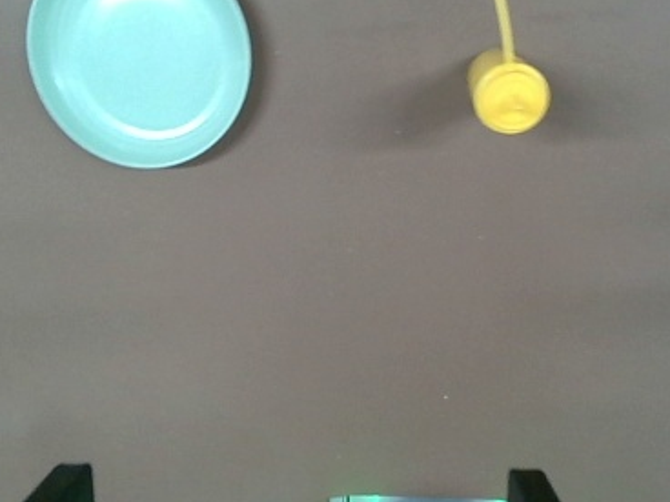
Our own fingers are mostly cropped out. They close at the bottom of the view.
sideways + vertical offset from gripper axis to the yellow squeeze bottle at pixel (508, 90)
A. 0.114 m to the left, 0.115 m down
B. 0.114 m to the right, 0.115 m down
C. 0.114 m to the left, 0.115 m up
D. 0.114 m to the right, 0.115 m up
D
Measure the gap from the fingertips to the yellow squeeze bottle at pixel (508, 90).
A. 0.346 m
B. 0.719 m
A
